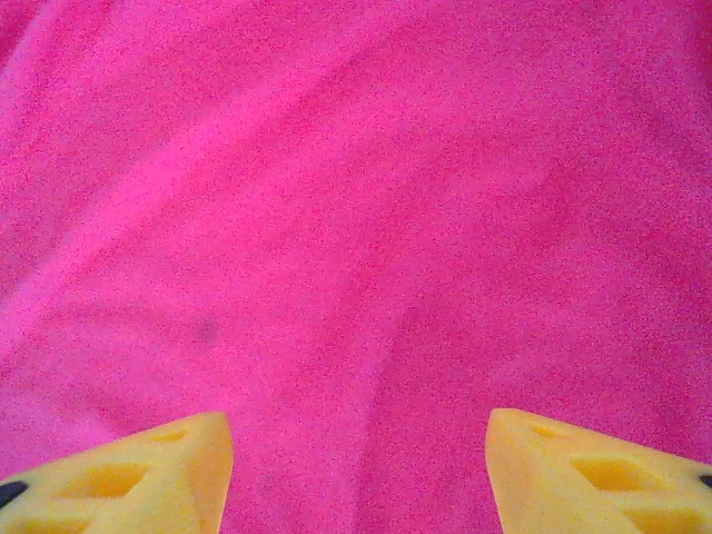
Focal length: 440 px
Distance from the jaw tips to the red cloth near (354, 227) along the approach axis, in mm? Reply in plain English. In the gripper's forward direction, the gap from the tips to the red cloth near (354, 227) measures 118 mm.
